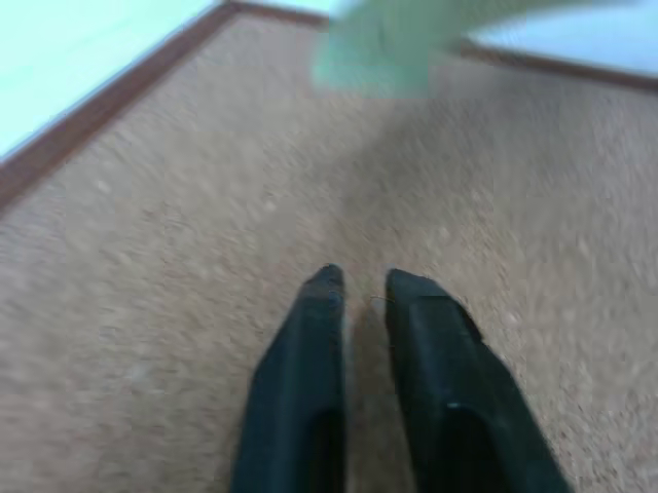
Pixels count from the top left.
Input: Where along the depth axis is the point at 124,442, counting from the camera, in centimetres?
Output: 8.8 centimetres, roughly.
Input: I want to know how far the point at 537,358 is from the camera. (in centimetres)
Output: That's 11.0 centimetres.
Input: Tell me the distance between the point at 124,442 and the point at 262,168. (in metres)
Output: That's roughly 0.099 metres.
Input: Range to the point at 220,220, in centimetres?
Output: Close to 13.3 centimetres.
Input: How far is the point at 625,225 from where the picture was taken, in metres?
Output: The point at 625,225 sits about 0.149 metres away.
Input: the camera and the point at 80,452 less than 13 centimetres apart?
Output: yes
